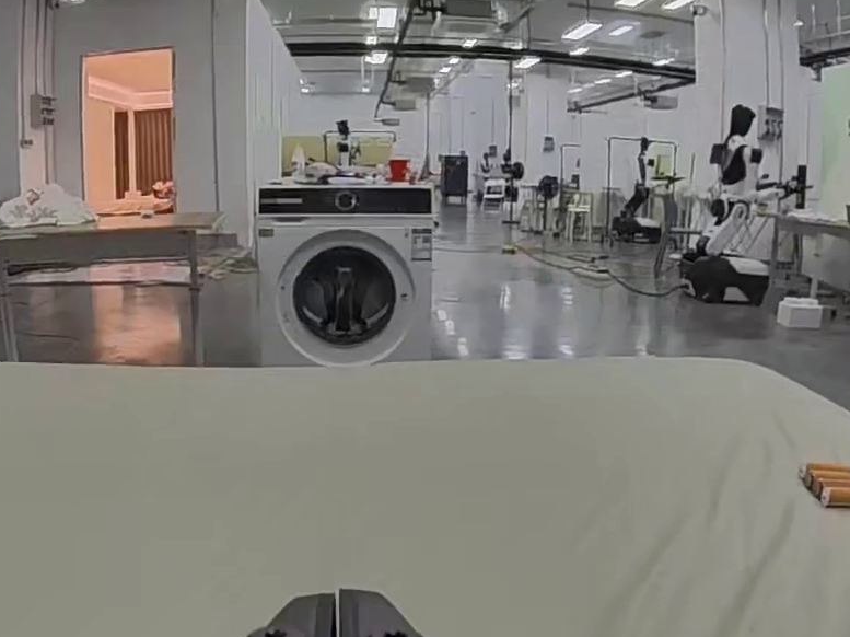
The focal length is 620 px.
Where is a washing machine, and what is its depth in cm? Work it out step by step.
Location: (340, 248)
Edges: (258, 273), (431, 273)
Size in pixels = 431 − 258 = 173 px
Real size ≈ 57.2 cm
Depth = focal length × real size / size in pixels = 620 × 57.2 / 173 = 205.0 cm
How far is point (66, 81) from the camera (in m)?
6.315
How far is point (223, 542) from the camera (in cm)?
52.3
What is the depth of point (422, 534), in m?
0.537
